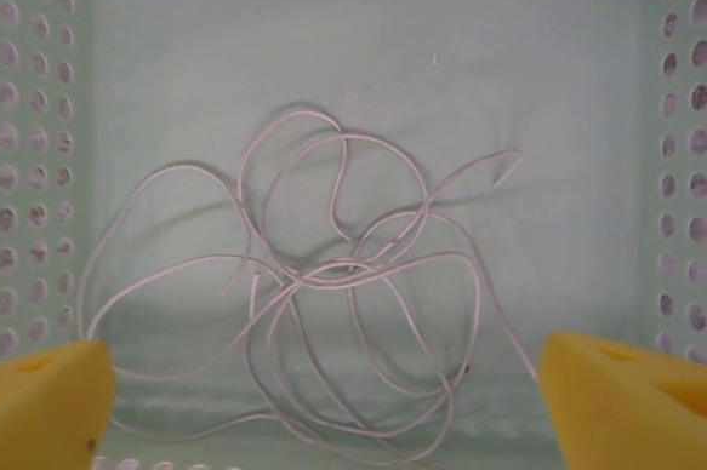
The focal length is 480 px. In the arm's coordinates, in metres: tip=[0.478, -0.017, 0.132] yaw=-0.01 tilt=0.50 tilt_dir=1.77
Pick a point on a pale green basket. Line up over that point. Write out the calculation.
Pale green basket: at (4, 131)
Spot straight below the gripper: (352, 274)
Offset right in the image ≈ -0.120 m
Offset up in the image ≈ 0.057 m
Image right, in the arm's axes = (cos(yaw), sin(yaw)) = (cos(-0.01), sin(-0.01)) = (1.000, -0.010)
Image up, in the arm's axes = (-sin(yaw), cos(yaw)) = (0.010, 1.000)
Move = offset right * image right + offset up * image up = -0.120 * (1.000, -0.010) + 0.057 * (0.010, 1.000) = (-0.119, 0.058) m
New position = tip + move = (0.478, -0.017) + (-0.119, 0.058) = (0.359, 0.041) m
Length of the move = sqrt((-0.119)^2 + 0.058^2) = 0.132 m
Lined up before the move (within 0.02 m)? 0.132 >= 0.02, so no
